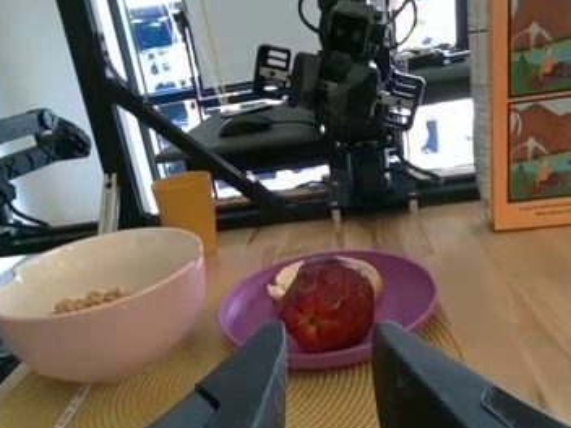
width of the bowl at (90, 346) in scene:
15.4 cm
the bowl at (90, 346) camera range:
37.4 cm
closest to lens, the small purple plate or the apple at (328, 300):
the apple
